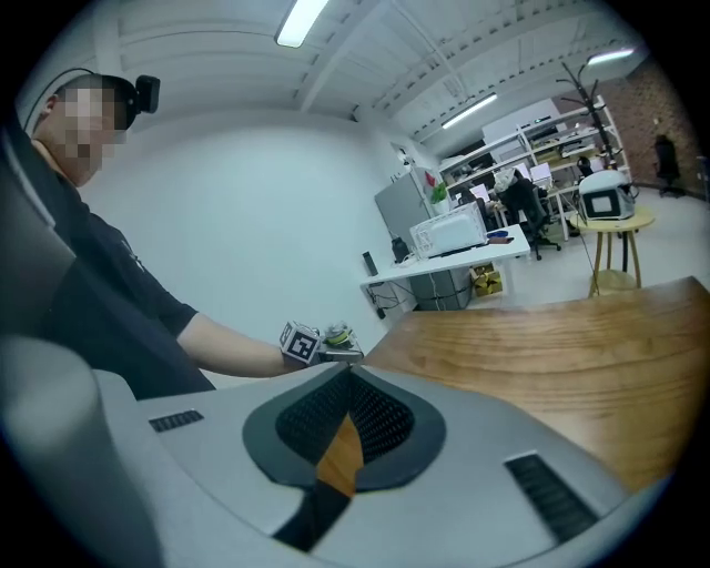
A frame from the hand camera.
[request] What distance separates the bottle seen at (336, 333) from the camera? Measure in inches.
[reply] 16.0 inches
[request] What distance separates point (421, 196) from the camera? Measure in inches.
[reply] 53.2 inches
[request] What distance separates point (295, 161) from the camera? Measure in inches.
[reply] 47.6 inches
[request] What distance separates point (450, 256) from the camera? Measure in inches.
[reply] 37.7 inches
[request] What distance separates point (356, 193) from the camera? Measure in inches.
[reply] 61.2 inches
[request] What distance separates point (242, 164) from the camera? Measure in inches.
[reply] 37.5 inches
